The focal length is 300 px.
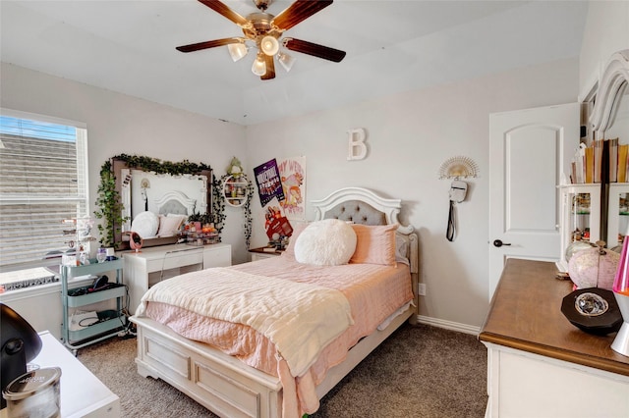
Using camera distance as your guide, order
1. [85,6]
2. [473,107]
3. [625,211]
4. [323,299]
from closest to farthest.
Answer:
[625,211] < [323,299] < [85,6] < [473,107]

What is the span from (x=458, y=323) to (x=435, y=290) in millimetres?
360

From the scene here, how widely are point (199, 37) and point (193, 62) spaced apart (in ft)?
1.92

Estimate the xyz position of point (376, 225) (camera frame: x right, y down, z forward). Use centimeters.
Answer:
(67, 17, 322)

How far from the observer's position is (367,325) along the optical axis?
2.17m

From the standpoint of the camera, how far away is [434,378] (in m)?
2.20

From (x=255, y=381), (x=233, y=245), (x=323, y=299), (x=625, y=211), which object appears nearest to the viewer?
(x=625, y=211)

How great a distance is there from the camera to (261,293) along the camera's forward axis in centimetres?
188

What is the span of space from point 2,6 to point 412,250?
3840 millimetres

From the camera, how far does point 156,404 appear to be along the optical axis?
193cm

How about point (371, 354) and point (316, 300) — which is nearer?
point (316, 300)

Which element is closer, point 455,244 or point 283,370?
point 283,370

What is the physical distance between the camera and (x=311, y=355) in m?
1.55

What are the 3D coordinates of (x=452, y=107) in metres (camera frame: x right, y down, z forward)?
(1.36, -1.00, 2.96)

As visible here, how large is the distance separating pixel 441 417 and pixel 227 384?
4.22 feet

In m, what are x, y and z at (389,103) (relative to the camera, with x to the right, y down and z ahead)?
(0.83, -1.16, 3.30)

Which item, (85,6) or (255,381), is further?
(85,6)

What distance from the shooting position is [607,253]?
3.39ft

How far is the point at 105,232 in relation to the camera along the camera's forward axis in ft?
10.1

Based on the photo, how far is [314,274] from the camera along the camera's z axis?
2.47 meters

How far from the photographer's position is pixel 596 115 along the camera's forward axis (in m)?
1.58

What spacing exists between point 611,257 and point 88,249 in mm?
3710

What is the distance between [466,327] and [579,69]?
244 cm
